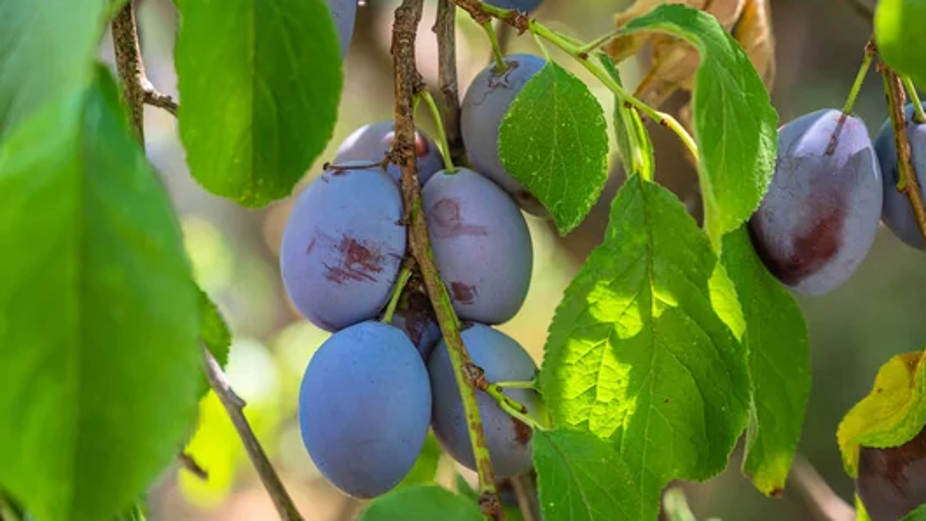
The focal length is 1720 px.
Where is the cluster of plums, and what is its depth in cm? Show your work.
Position in the image: (360, 278)
Edges: (374, 495), (486, 69)
Size in the image = √((486 − 374)² + (495 − 69)²) = 440 px
Real size ≈ 10.2 cm
Distance from the camera = focal length × real size ÷ size in the image = 1720 × 10.2 ÷ 440 = 39.9 cm
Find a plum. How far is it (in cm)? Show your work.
Position in the image: (820, 203)
Edges: (801, 292), (837, 111)
Size in the image = √((837 − 801)² + (292 − 111)²) = 185 px
Real size ≈ 4.4 cm
Distance from the camera = focal length × real size ÷ size in the image = 1720 × 4.4 ÷ 185 = 40.9 cm
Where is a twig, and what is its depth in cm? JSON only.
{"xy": [912, 191], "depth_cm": 41.7}
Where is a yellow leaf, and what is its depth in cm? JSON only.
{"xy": [891, 406], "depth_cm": 41.2}
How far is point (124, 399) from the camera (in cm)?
27.5
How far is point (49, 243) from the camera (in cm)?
27.1
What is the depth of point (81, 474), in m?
0.28
